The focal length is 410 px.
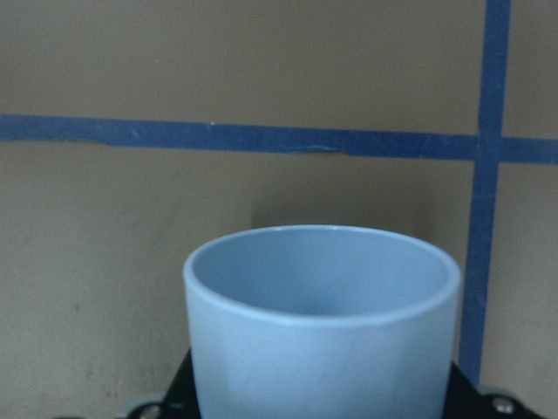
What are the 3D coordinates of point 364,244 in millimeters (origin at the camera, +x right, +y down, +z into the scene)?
(33, 13, 158)

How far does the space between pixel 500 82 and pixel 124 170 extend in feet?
0.48

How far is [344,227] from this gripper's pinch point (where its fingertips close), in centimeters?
5.3

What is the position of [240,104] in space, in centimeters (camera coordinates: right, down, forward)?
(-1.5, -4.0, 15.1)

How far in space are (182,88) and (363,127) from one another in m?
0.07

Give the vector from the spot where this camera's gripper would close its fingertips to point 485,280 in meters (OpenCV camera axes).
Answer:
(0.071, -0.030, 0.003)

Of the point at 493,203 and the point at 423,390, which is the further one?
the point at 493,203

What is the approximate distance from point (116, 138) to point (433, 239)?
0.13 m

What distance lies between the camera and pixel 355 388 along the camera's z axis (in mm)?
98

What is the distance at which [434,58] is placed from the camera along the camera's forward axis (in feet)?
0.50

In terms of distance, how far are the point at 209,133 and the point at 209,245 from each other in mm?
42

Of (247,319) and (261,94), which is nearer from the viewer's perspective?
(247,319)

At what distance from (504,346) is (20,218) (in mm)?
198

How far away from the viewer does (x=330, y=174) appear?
0.16 m

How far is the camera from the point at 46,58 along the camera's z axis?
146mm

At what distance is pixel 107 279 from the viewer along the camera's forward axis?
155 millimetres

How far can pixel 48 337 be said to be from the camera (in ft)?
0.51

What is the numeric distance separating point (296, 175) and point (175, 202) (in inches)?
1.85

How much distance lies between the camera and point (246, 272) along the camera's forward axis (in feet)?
0.50

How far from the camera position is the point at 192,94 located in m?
0.15

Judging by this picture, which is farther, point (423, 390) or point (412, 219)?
point (412, 219)

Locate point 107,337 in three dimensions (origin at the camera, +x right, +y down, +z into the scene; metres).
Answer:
(-0.067, 0.049, 0.158)

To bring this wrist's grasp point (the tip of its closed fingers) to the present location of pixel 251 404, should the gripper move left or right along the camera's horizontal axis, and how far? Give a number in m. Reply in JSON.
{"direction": "left", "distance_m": 0.019}

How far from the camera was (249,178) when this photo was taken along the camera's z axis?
154mm

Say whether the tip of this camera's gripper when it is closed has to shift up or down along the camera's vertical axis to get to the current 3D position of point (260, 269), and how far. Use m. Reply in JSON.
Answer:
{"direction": "up", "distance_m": 0.035}
